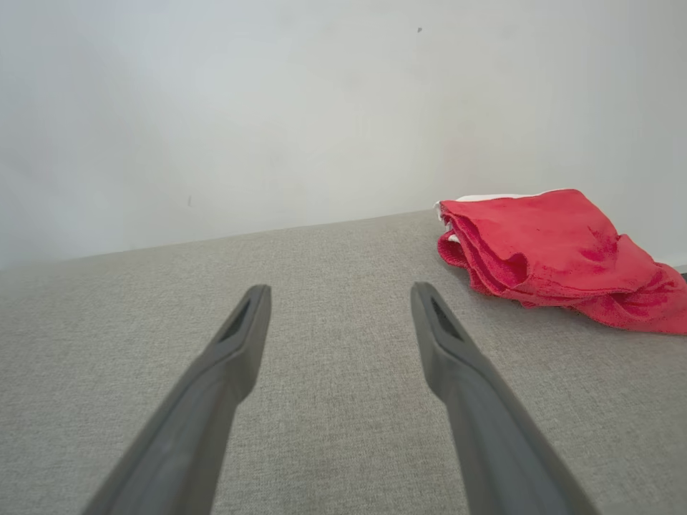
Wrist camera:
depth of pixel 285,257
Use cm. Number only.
34.8
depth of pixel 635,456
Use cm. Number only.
16.2
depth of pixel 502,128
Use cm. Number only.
56.0
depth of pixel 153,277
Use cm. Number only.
34.4
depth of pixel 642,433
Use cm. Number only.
17.1
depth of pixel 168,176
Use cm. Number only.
55.0
